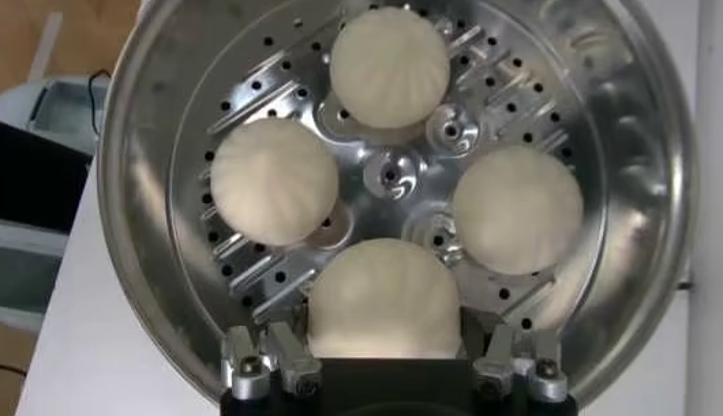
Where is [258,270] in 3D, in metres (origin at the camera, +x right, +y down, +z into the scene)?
(-0.065, 0.039, 0.280)

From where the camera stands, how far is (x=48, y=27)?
1314mm

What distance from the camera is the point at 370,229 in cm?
28.5

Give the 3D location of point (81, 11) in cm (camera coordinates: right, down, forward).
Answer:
(-83.5, -58.4, 132.3)

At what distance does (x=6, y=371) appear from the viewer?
1102mm

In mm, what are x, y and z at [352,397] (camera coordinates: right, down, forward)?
(-3, 62, 145)

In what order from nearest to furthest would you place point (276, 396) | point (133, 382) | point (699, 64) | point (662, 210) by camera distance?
point (276, 396) < point (662, 210) < point (133, 382) < point (699, 64)

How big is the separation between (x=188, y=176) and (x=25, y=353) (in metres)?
1.170

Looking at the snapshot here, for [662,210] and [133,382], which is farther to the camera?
[133,382]

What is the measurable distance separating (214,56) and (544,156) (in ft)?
0.725

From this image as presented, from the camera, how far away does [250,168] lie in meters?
0.245

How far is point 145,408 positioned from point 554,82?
17.01 inches

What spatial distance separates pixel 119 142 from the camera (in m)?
0.228

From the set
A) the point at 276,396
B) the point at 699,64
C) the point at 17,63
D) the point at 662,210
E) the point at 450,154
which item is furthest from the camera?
the point at 17,63

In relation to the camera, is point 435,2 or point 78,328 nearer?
point 435,2

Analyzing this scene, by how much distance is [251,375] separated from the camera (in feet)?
0.475

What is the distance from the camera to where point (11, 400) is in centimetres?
109.3

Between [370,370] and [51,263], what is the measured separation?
3.286ft

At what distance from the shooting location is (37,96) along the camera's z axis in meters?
1.013

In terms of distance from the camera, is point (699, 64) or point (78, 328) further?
point (699, 64)

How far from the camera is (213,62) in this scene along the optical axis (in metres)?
0.301

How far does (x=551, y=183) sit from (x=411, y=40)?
0.113m

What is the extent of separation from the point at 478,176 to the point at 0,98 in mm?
1197
